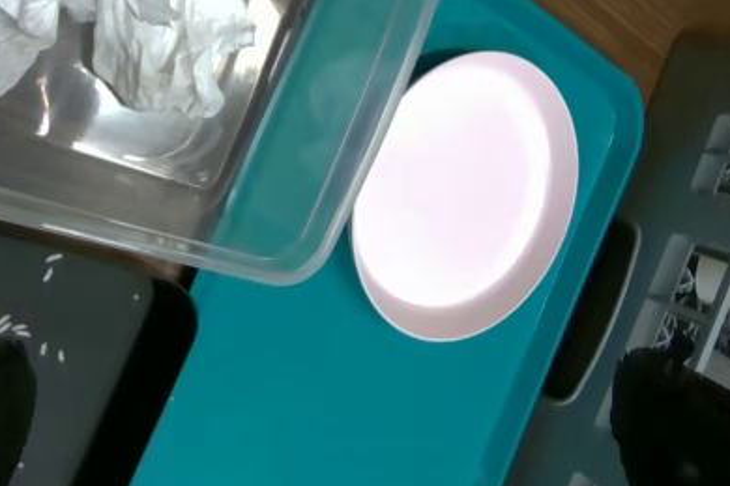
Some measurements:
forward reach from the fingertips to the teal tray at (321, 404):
20.1 cm
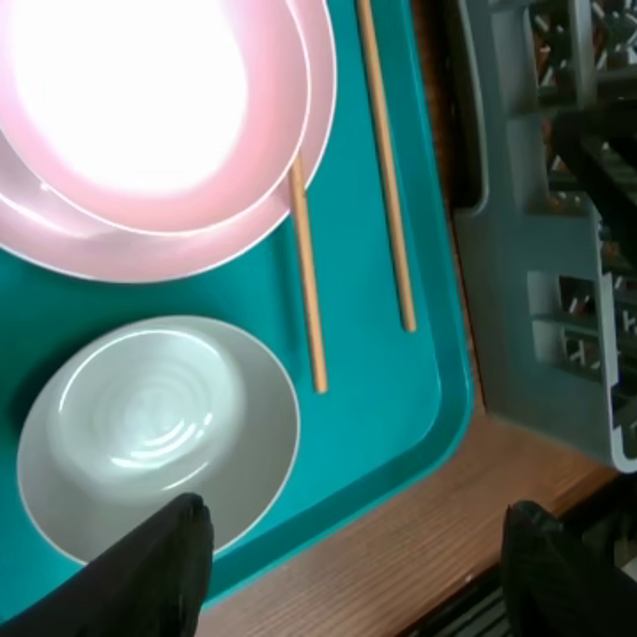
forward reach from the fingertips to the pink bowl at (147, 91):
19.8 cm
